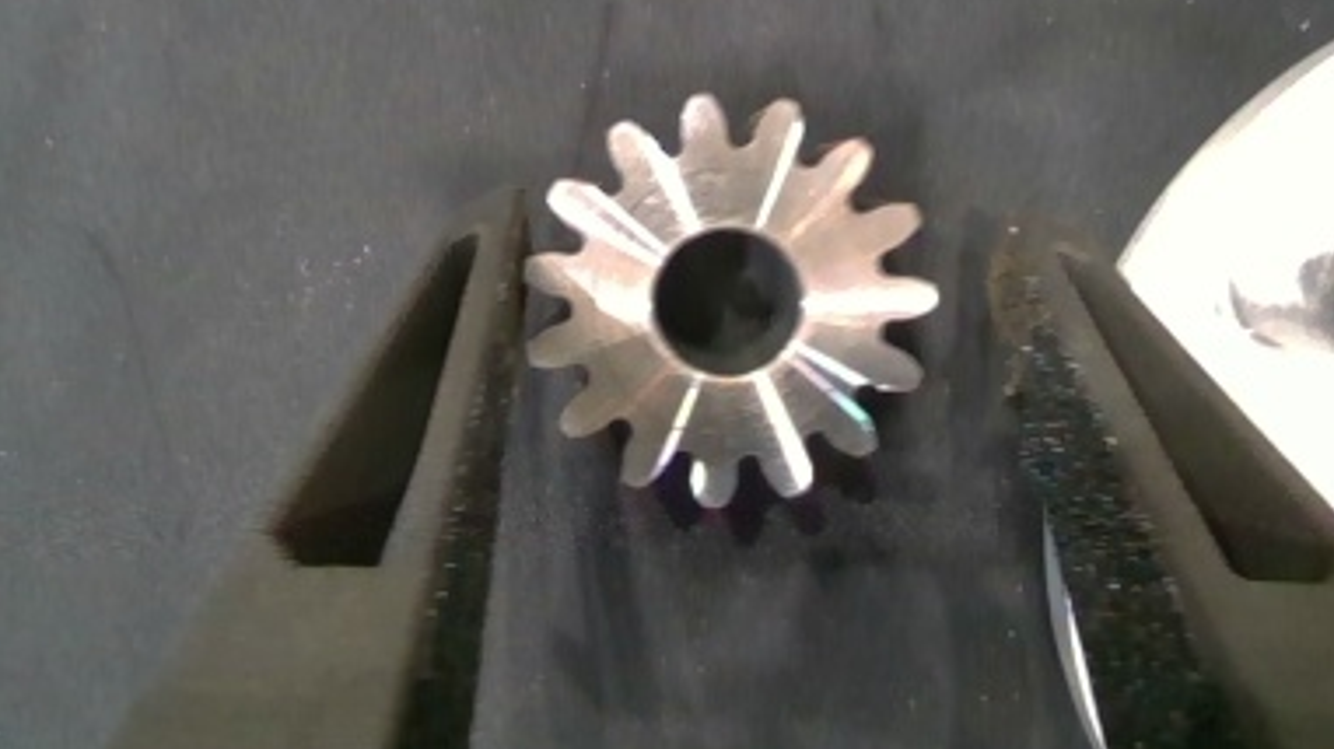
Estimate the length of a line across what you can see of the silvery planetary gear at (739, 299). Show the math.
Actual span ~ 3.8 cm
Opposite edges: (573, 307), (934, 290)
Span in pixels = sqrt((934 - 573)**2 + (307 - 290)**2) = 361 px
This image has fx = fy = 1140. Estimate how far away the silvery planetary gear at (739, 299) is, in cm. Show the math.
Distance = focal length * actual span / span in pixels = 1140 * 3.8 / 361 = 12.0 cm
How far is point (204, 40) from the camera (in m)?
0.137
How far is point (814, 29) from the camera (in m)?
0.138
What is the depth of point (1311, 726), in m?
0.069
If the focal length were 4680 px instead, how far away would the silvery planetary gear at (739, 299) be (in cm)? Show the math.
Distance = focal length * actual span / span in pixels = 4680 * 3.8 / 361 = 49.3 cm
